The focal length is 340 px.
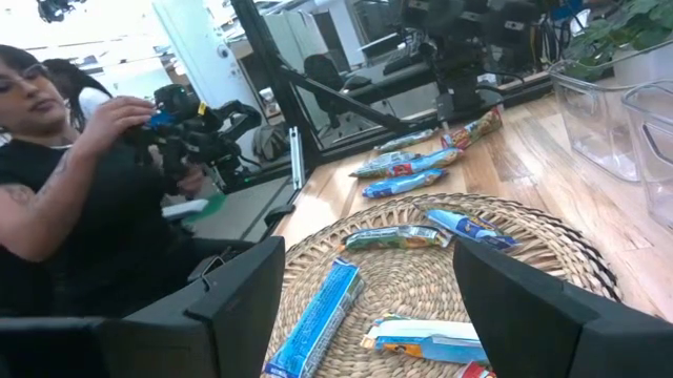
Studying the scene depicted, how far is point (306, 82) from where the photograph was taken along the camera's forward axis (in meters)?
0.74

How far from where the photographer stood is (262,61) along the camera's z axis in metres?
0.73

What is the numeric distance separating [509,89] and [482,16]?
0.863 feet

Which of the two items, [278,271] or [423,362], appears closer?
[278,271]

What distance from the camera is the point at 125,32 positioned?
130.23 inches

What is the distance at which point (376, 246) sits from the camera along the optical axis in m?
0.41

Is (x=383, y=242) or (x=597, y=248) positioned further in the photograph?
(x=383, y=242)

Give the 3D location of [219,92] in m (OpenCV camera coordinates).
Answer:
(-1.142, -0.954, 3.322)

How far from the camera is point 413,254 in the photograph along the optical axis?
37.6 cm

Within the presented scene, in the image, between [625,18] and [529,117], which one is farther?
[529,117]

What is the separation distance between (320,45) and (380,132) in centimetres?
305.5

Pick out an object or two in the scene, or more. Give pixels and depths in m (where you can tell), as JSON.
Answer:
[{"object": "blue bars", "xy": [314, 314], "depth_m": 0.306}, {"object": "person", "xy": [63, 200]}]

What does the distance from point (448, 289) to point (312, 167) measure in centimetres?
55.8

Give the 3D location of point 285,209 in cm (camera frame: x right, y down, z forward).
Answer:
(-9.3, 3.5, 62.5)

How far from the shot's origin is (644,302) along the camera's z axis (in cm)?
23.7

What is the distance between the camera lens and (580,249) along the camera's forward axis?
29.0 centimetres

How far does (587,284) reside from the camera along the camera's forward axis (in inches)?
10.17

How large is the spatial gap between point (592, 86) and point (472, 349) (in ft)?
0.93
